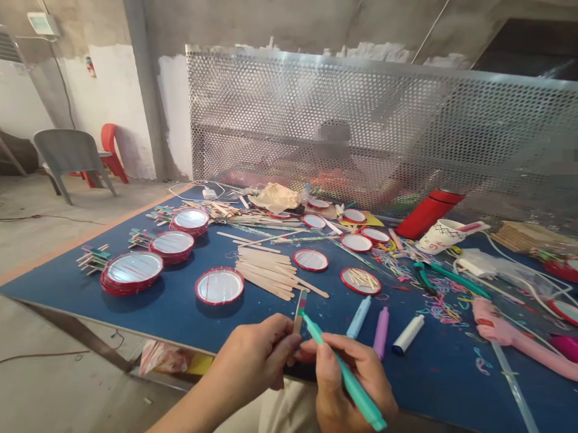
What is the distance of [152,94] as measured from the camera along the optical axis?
1.677 metres

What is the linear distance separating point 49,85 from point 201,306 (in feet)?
9.822

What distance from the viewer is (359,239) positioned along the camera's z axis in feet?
1.758

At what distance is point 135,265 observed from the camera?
255mm

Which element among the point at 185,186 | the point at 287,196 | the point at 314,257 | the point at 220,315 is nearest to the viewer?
the point at 220,315

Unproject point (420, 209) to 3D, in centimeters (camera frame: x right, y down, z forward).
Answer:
(35.4, -2.6, 59.7)

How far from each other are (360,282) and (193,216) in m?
0.377

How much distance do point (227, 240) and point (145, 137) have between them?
2402 mm

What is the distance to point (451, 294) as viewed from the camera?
44.0 cm

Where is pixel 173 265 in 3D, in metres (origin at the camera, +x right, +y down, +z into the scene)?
(-0.211, 0.119, 0.319)

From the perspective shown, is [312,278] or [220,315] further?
[312,278]

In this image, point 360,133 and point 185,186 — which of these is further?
point 360,133

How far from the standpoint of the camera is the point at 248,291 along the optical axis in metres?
0.311

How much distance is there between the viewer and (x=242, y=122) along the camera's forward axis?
215.39 inches

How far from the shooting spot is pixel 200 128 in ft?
1.843

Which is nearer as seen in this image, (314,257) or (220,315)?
(220,315)

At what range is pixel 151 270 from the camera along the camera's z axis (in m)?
0.255

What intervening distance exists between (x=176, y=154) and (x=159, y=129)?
37.1cm

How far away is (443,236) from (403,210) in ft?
0.885

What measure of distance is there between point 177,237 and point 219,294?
16.5 centimetres

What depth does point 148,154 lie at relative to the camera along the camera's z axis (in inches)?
80.57

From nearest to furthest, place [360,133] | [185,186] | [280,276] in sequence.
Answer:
[280,276]
[185,186]
[360,133]

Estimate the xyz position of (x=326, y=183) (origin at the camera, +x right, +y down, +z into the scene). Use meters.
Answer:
(0.130, -0.159, 0.729)
